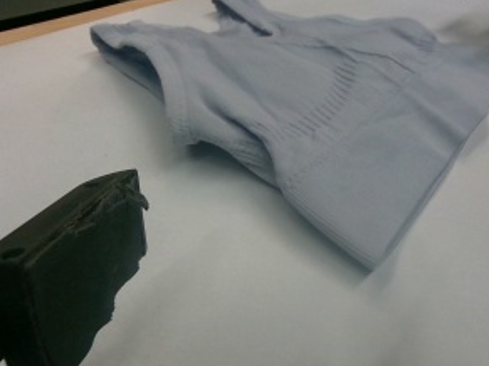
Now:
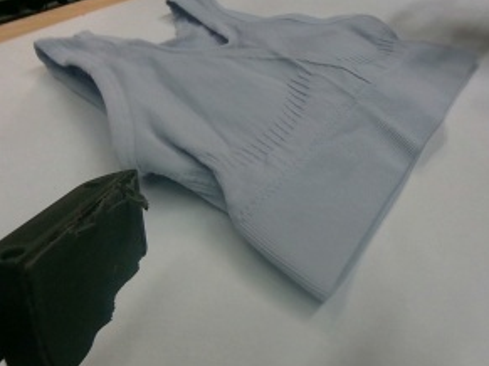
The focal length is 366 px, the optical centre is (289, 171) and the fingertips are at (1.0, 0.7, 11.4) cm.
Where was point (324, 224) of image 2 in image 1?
[370, 198]
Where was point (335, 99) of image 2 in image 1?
[380, 86]
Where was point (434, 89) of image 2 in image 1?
[476, 86]
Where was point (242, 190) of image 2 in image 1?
[291, 159]
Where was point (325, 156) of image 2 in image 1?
[371, 137]
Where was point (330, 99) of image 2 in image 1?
[375, 86]
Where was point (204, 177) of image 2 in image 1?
[252, 147]
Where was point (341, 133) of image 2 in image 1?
[387, 117]
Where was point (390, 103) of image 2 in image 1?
[434, 93]
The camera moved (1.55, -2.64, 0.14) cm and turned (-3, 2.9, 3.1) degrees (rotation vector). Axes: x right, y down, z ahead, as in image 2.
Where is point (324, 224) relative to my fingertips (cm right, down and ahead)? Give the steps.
Same point in image 1: (370, 198)
Lens distortion: small
With the camera's turn undone = (370, 198) rotated by (3, -2.9, -3.1) degrees = (351, 175)
Shift in y = 175 - 224 = -49 px
Pixels from centre = 175 - 171 = 4 px
Depth = (focal length * move down - pixels from centre * move ahead) / shift = (366 * (-2.64) - 4 * 0.14) / (-49) = (-966.24 - 0.56) / (-49) = -966.8 / (-49) = 19.7 cm
Right of the camera = (x - centre x) * depth / focal length = (324 - 289) * 19.7 / 366 = 1.9 cm
Down from the camera = (y - centre y) * depth / focal length = (224 - 171) * 19.7 / 366 = 2.9 cm
From the fingertips = (right, down, depth) - fingertips = (1.9, 2.9, 19.7) - (1.0, 0.7, 11.4) = (0.9, 2.2, 8.3) cm
Between the fingers? no
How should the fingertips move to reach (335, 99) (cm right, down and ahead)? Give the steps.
Same point in image 1: (380, 86)
Lens distortion: small
With the camera's turn undone = (380, 86) rotated by (3, -2.9, -3.1) degrees = (356, 62)
Shift in y = 62 - 99 = -37 px
Pixels from centre = 62 - 171 = -109 px
Depth = (focal length * move down - pixels from centre * move ahead) / shift = (366 * (-2.64) - (-109) * 0.14) / (-37) = (-966.24 - (-15.26)) / (-37) = -950.98 / (-37) = 25.7 cm
Right of the camera = (x - centre x) * depth / focal length = (335 - 289) * 25.7 / 366 = 3.2 cm
Down from the camera = (y - centre y) * depth / focal length = (99 - 171) * 25.7 / 366 = -5.1 cm
From the fingertips = (right, down, depth) - fingertips = (3.2, -5.1, 25.7) - (1.0, 0.7, 11.4) = (2.2, -5.8, 14.3) cm
Between the fingers? no
